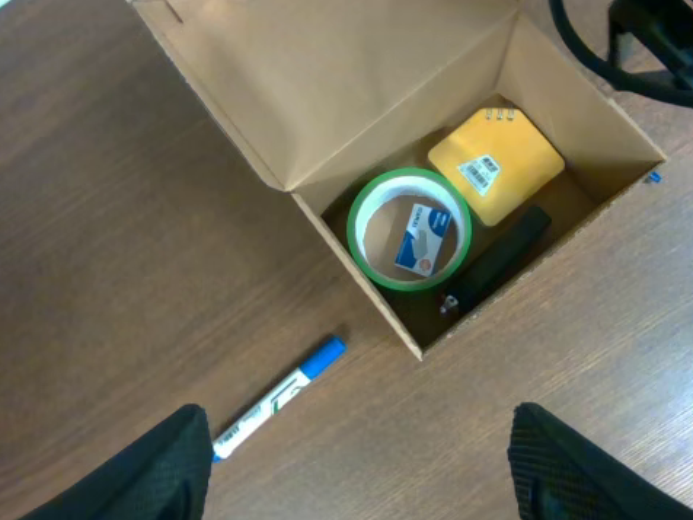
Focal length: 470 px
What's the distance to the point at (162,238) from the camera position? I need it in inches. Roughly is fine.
17 inches.
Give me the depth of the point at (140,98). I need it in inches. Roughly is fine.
18 inches.
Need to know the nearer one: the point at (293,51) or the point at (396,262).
The point at (293,51).
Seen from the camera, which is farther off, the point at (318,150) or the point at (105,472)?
The point at (318,150).
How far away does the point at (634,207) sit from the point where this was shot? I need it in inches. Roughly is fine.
14 inches.
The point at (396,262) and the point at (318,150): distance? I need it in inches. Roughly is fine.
5 inches.
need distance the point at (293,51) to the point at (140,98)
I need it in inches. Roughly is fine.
8 inches.
